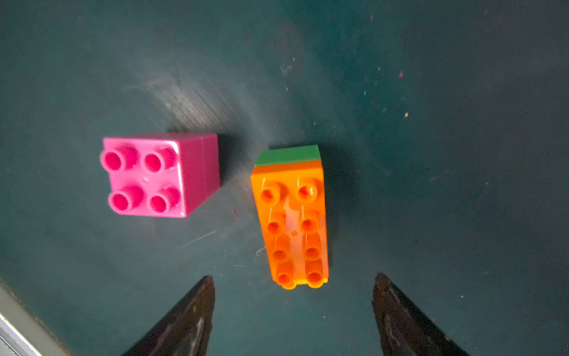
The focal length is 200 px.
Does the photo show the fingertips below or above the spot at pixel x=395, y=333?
In the photo, the fingertips are above the spot at pixel x=395, y=333.

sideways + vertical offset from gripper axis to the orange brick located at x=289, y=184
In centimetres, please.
Go 0.1 cm to the right and 4.3 cm up.

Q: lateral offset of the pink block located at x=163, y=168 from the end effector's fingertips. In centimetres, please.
Something like 5.0 cm to the left.

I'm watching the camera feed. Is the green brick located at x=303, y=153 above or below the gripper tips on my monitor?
In the shot, the green brick located at x=303, y=153 is above the gripper tips.

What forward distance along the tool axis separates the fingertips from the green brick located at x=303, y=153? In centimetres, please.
3.7 cm from the fingertips.

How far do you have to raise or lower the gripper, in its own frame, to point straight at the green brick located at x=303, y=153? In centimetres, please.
The up/down offset of the green brick located at x=303, y=153 from the tool axis, in the gripper's own frame, is 5.0 cm up.

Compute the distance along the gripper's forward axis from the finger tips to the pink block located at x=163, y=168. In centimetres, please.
Close to 1.0 cm.

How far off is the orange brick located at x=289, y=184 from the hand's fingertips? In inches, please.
The orange brick located at x=289, y=184 is 1.9 in away.

